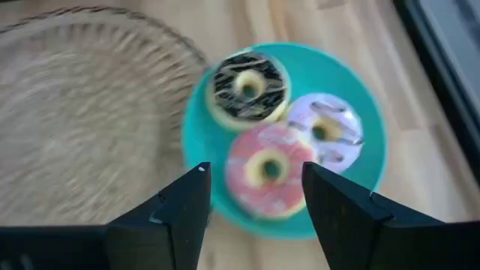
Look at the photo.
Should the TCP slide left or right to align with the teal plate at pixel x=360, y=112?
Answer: Right for the teal plate at pixel x=360, y=112.
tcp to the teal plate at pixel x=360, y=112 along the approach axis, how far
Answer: Estimated 15.3 cm.
